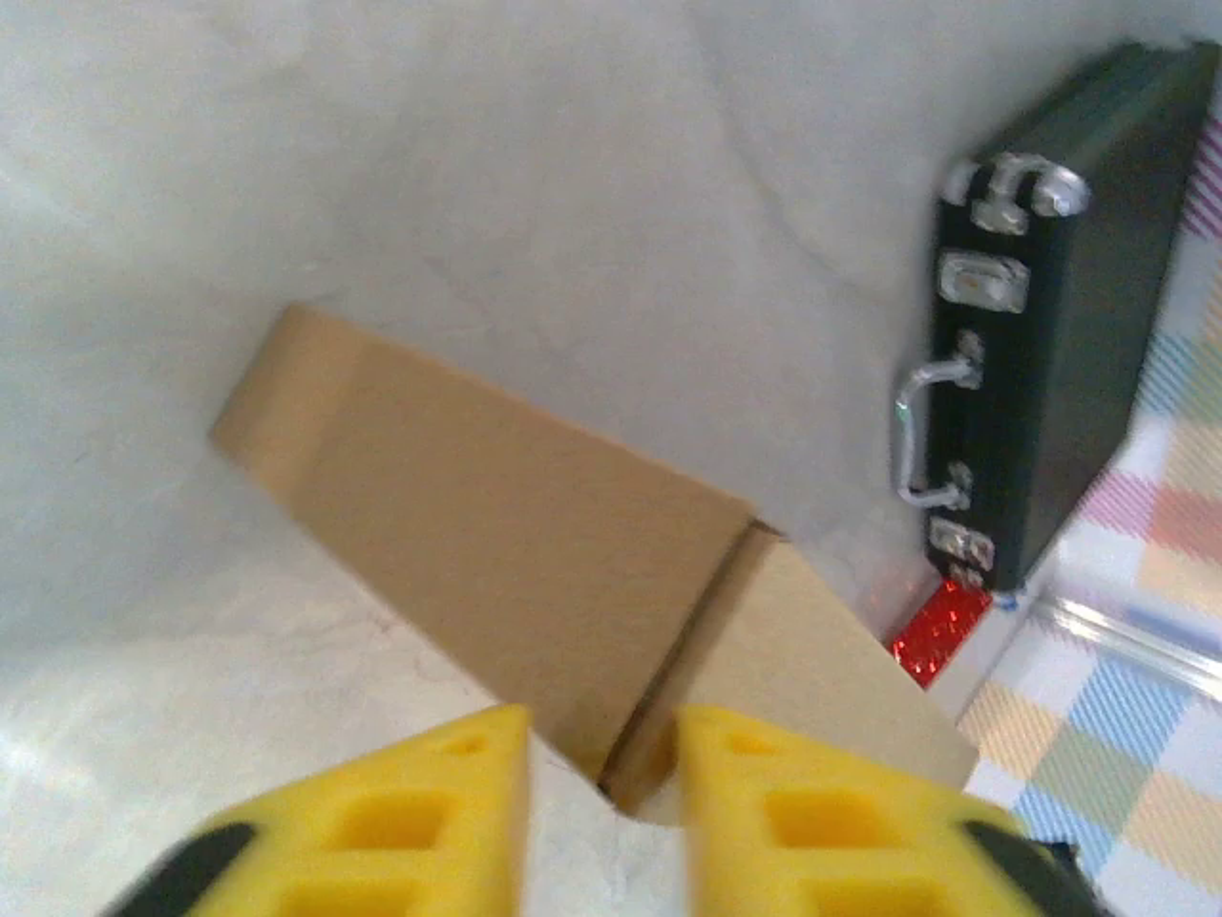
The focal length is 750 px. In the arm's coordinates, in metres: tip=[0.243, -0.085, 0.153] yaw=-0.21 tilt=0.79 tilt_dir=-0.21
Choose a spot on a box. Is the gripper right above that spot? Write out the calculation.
Box: pixel (497, 516)
Spot straight below the gripper: (565, 713)
Gap right in the picture: about 0.013 m (as if seen from straight overhead; perspective puts the point's pixel left of the landing spot)
Gap up in the picture: about 0.013 m
Picture right, in the arm's axes = (cos(yaw), sin(yaw)) = (cos(-0.21), sin(-0.21)) = (0.978, -0.208)
Picture up, in the arm's axes = (-sin(yaw), cos(yaw)) = (0.208, 0.978)
Move = gap right * picture right + gap up * picture up = 0.013 * (0.978, -0.208) + 0.013 * (0.208, 0.978) = (0.015, 0.010) m
New position = tip + move = (0.243, -0.085) + (0.015, 0.010) = (0.258, -0.075) m
Distance to move = sqrt(0.015^2 + 0.010^2) = 0.018 m
Lined up (within 0.02 m)? 0.018 < 0.02, so yes
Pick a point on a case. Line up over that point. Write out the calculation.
Case: pixel (1070, 287)
Spot straight below the gripper: (565, 713)
Gap right in the picture: about 0.373 m
Gap up in the picture: about -0.014 m (as if seen from straight overhead; perspective puts the point's pixel above the landing spot)
Picture right, in the arm's axes = (cos(yaw), sin(yaw)) = (cos(-0.21), sin(-0.21)) = (0.978, -0.208)
Picture up, in the arm's axes = (-sin(yaw), cos(yaw)) = (0.208, 0.978)
Move = gap right * picture right + gap up * picture up = 0.373 * (0.978, -0.208) + (-0.014) * (0.208, 0.978) = (0.362, -0.091) m
New position = tip + move = (0.243, -0.085) + (0.362, -0.091) = (0.605, -0.176) m
Distance to move = sqrt(0.362^2 + (-0.091)^2) = 0.373 m
Lined up already (within 0.02 m)? 0.373 >= 0.02, so no
